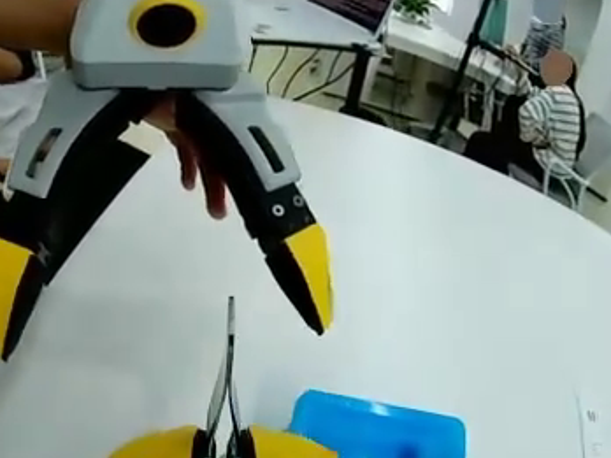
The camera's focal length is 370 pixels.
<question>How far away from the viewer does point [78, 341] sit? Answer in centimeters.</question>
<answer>23.5 cm</answer>
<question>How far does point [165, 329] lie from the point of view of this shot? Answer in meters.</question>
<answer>0.267 m</answer>
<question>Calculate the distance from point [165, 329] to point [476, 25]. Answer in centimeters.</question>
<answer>185.6 cm</answer>
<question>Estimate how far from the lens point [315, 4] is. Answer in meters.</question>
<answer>0.820 m</answer>
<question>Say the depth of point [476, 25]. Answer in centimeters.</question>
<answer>145.3 cm</answer>
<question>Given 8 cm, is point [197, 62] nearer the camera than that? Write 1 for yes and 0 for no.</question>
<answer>0</answer>
